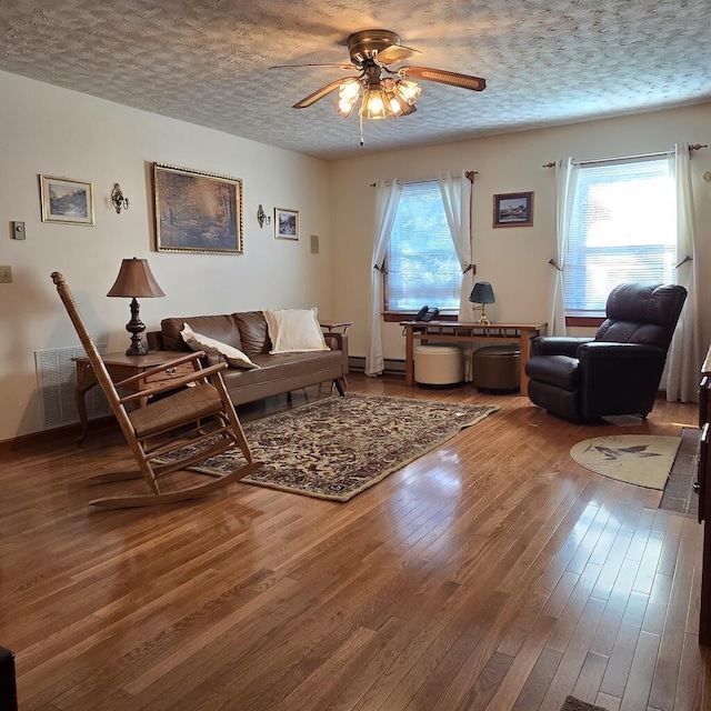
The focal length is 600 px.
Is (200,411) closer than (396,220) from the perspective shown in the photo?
Yes

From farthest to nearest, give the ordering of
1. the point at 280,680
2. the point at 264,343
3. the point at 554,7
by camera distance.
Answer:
the point at 264,343
the point at 554,7
the point at 280,680

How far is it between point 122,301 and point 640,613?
400 centimetres

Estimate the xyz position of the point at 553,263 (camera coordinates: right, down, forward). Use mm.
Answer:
(1821, -841, 5543)

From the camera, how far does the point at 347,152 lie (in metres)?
6.42

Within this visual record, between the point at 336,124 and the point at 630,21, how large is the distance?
8.54 ft

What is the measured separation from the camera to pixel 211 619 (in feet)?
6.32

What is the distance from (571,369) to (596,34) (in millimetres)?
2090

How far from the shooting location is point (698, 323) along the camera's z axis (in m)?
4.92

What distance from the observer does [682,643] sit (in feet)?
5.71

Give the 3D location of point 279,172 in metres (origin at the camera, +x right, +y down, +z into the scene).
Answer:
(-0.77, -1.85, 6.11)

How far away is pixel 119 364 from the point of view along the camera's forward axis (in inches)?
153

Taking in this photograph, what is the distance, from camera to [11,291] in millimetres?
3918

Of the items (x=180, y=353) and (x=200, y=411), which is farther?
(x=180, y=353)

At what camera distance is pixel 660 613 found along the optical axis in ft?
6.25

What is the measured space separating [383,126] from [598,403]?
2.97 meters

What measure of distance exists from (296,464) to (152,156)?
2.89 meters

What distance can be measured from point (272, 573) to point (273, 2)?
258 centimetres

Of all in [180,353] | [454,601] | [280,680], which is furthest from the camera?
[180,353]

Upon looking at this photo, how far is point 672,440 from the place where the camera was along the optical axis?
152 inches

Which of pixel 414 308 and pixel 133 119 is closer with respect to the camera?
pixel 133 119

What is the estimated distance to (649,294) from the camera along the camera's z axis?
14.5 ft

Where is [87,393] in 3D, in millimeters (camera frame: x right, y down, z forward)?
(-1958, 280, 4406)
